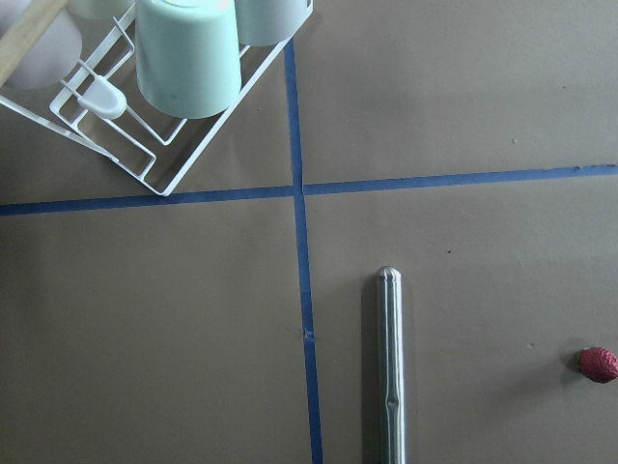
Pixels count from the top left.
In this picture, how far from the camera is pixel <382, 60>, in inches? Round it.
17

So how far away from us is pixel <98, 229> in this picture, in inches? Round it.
16

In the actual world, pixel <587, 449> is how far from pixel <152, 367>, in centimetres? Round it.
41

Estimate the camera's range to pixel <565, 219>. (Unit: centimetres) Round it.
42

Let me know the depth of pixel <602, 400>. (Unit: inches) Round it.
16

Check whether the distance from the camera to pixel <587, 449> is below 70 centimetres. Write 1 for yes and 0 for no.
1

